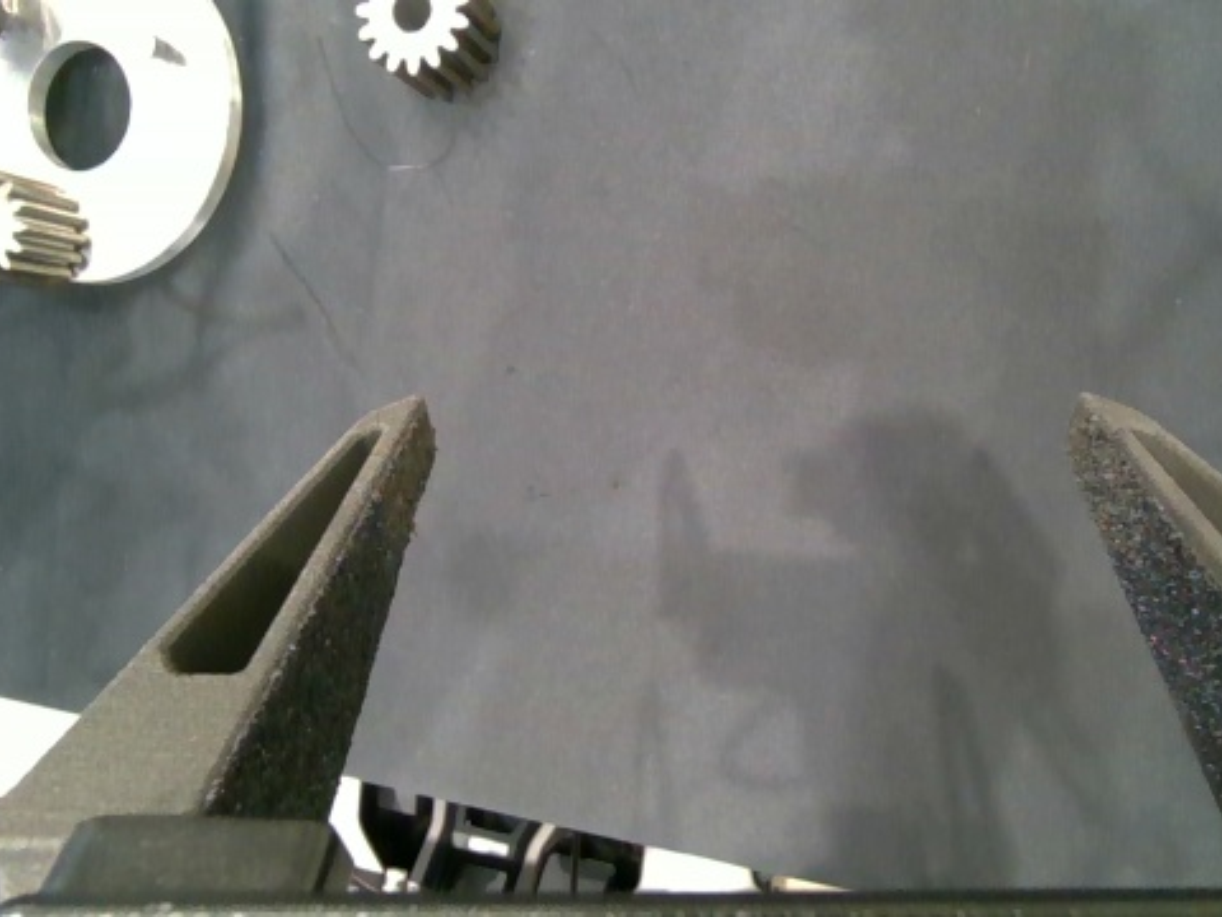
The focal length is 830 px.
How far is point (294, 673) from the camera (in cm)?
8.0
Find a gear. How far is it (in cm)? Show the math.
Pixel: (439, 52)
Edges: (370, 49), (495, 49)
Span in pixels = 495 - 370 = 125 px
Actual span: about 4.2 cm
Distance = focal length * actual span / span in pixels = 830 * 4.2 / 125 = 27.9 cm
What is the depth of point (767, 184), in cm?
27.8
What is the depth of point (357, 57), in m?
0.308
